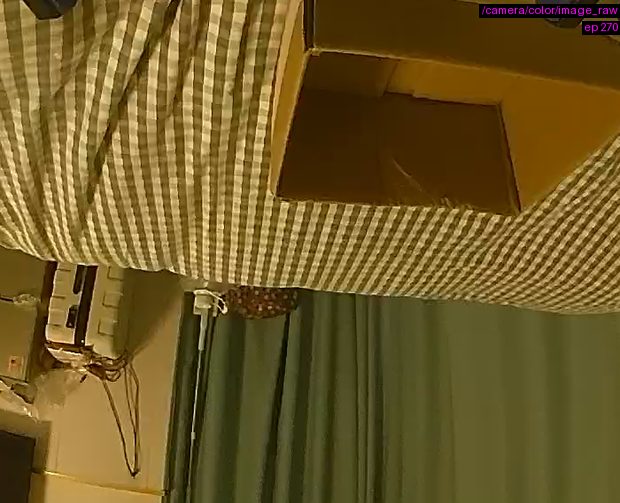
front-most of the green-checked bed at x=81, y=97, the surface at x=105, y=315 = green-checked bed at x=81, y=97
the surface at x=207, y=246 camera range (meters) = 0.72
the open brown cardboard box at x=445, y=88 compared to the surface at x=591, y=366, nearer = open brown cardboard box at x=445, y=88
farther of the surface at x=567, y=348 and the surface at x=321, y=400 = surface at x=321, y=400
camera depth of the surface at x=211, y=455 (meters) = 2.29
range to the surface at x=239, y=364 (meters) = 2.51
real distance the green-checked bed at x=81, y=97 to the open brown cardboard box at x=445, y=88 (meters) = 0.32
